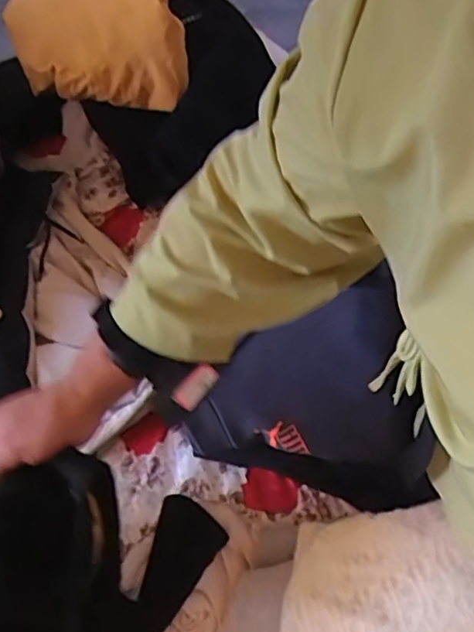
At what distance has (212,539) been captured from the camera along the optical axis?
69.3cm

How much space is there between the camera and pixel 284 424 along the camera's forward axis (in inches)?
26.15

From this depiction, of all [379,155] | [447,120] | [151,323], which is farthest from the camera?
[151,323]

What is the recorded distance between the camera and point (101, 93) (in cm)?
83.6

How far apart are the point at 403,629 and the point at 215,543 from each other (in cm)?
22.8

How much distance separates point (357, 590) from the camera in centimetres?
59.3

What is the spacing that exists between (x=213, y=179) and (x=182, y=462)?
1.503 ft

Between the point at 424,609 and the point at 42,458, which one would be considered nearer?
the point at 42,458

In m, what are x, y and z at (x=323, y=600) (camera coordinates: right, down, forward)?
(0.086, 0.281, 0.600)

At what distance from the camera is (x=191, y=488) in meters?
0.74

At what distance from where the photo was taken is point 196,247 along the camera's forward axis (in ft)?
1.34

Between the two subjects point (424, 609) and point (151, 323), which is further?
point (424, 609)

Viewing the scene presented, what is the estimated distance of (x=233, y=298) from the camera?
422mm

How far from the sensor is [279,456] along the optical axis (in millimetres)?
689

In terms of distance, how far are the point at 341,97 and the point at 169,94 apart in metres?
0.64

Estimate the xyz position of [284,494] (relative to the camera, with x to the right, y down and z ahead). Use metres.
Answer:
(0.058, 0.216, 0.733)

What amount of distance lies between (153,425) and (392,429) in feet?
0.98

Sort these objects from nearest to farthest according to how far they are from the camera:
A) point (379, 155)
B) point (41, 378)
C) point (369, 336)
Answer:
point (379, 155) < point (369, 336) < point (41, 378)

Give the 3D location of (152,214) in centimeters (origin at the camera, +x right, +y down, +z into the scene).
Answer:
(-13.3, -16.2, 95.9)

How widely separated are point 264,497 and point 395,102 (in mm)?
586

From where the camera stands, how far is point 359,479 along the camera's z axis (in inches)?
26.75

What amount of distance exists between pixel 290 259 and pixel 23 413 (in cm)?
23.7
